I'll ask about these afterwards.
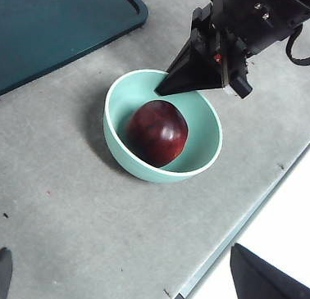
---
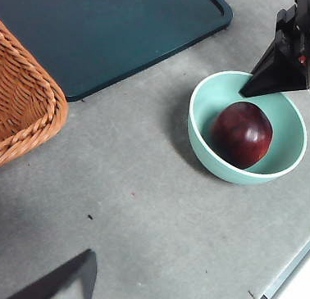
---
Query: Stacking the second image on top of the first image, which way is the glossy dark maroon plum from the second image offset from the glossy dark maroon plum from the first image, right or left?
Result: right
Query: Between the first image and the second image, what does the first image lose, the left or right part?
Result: left
